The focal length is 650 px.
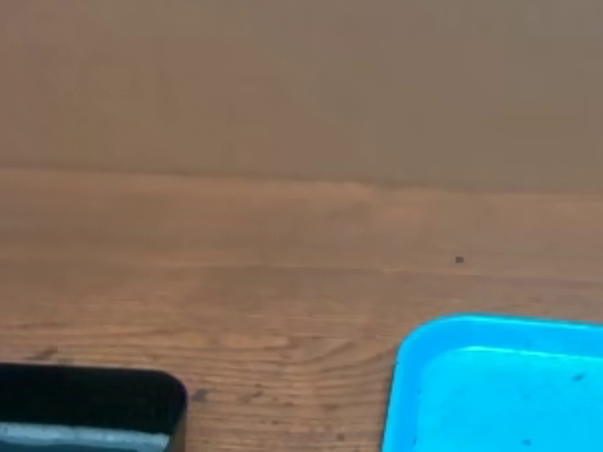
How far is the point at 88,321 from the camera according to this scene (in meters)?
0.43

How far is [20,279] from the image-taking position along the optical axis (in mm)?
485

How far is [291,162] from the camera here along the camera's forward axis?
2.084 feet

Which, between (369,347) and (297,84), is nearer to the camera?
(369,347)

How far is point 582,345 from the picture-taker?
1.203 ft

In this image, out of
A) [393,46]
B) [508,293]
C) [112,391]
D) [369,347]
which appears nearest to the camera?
[112,391]

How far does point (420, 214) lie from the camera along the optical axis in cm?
55.7

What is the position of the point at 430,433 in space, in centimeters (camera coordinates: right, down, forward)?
(6.6, 10.5, 31.8)

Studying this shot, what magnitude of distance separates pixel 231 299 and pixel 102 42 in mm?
308

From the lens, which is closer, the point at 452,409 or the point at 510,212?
the point at 452,409

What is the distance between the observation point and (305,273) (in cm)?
47.4

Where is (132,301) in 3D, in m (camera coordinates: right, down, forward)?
(-0.113, 0.052, 0.451)

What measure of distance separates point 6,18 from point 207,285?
0.35 meters

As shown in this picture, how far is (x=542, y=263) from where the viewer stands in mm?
472

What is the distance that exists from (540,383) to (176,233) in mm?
313

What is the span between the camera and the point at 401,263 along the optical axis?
1.577ft

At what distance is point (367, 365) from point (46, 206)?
1.171ft

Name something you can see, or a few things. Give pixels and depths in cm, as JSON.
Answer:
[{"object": "cardboard wall", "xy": [337, 30], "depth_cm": 57.4}]
